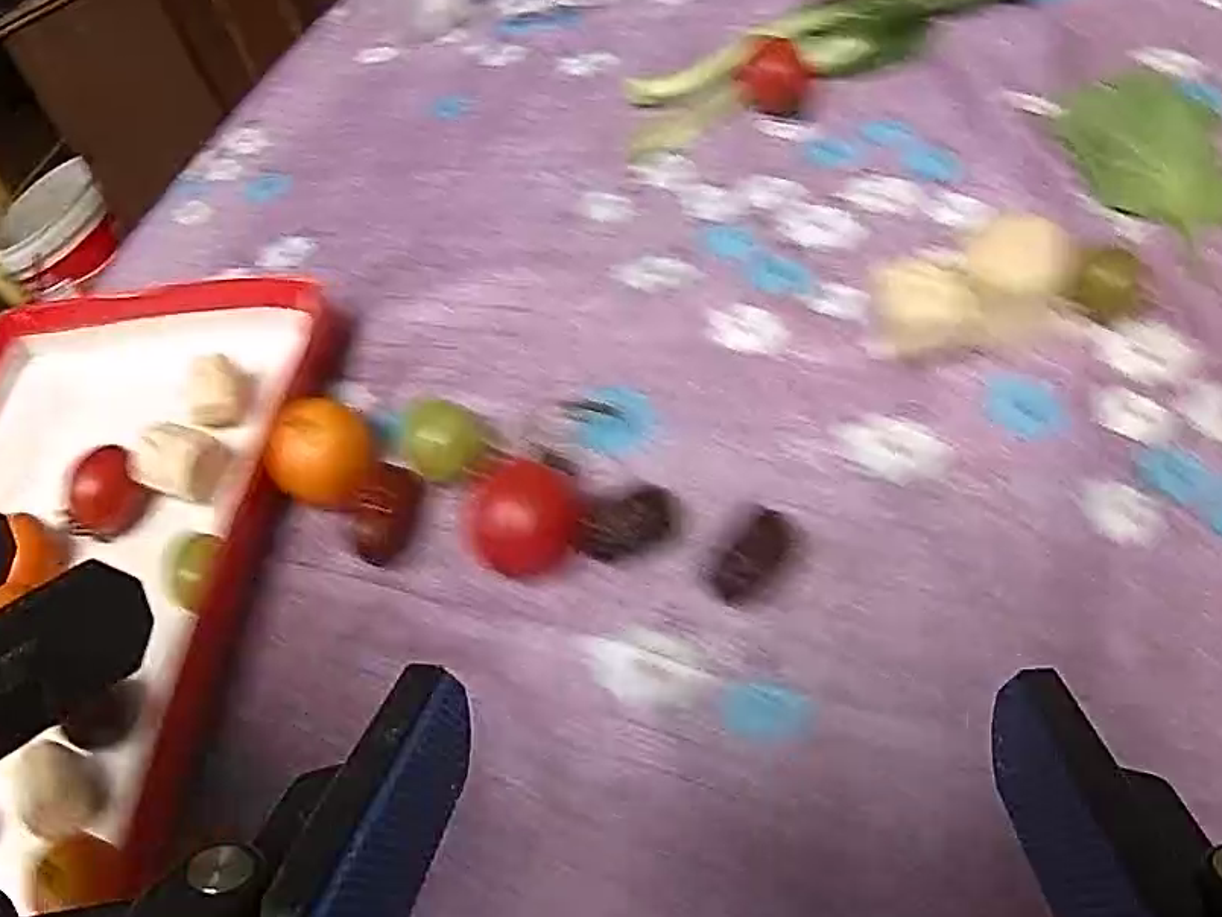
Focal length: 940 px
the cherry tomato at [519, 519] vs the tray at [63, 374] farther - the tray
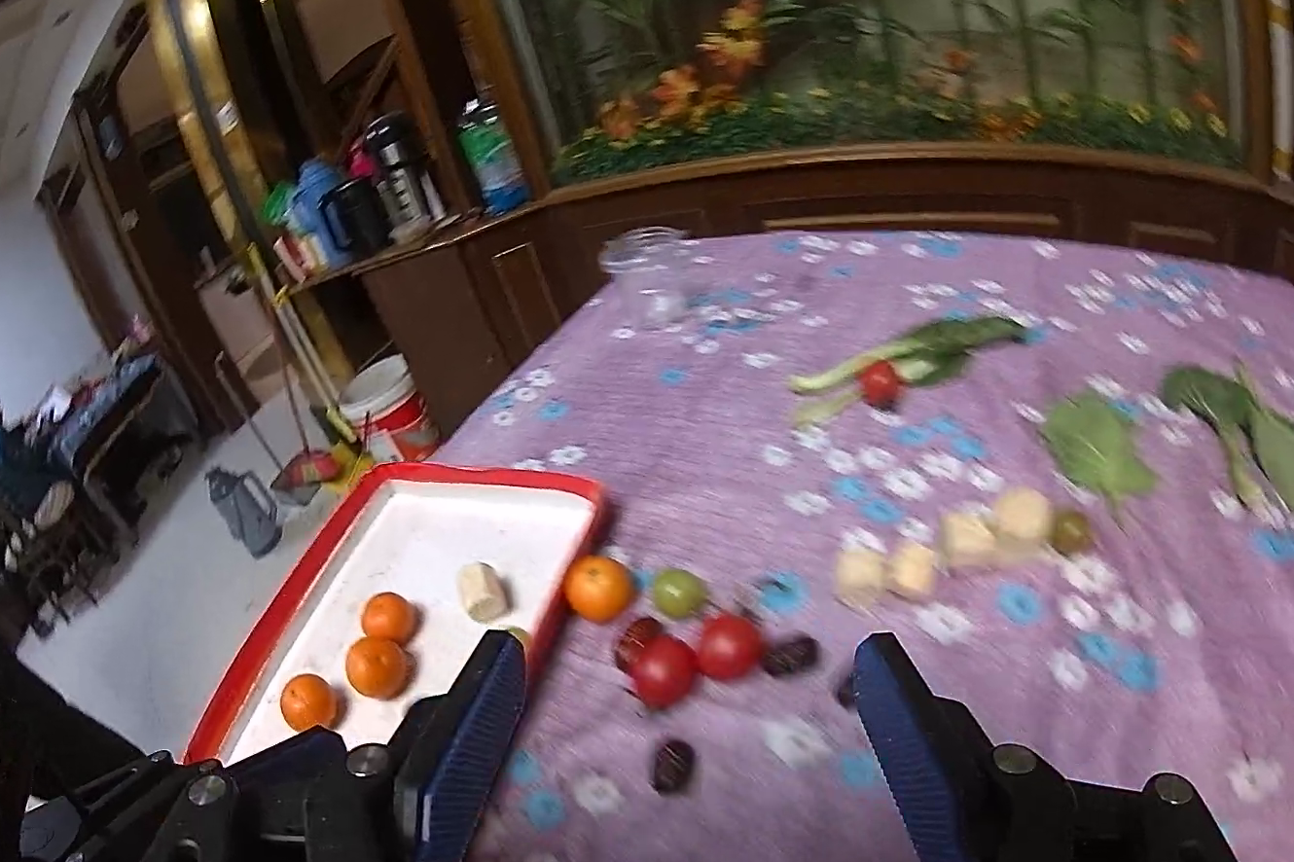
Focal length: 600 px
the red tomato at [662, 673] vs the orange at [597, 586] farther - the orange
